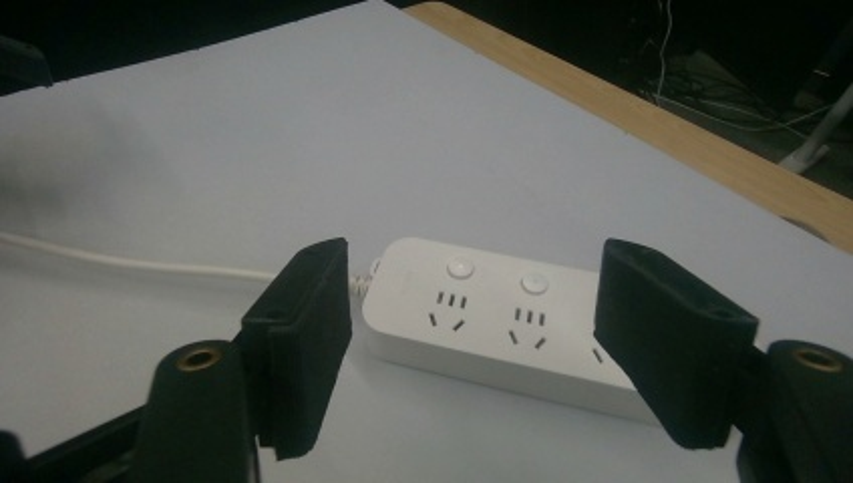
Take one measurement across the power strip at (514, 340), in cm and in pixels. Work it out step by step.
Actual size ≈ 7.1 cm
Edges: (504, 387), (533, 262)
Apparent size = √((533 − 504)² + (387 − 262)²) = 128 px
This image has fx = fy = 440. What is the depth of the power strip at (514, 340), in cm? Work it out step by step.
Depth = focal length × actual size / apparent size = 440 × 7.1 / 128 = 24.4 cm
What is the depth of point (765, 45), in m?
1.511
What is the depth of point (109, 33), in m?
0.472
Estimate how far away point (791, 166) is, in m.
1.454
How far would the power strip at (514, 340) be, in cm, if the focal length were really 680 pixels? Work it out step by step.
Depth = focal length × actual size / apparent size = 680 × 7.1 / 128 = 37.7 cm
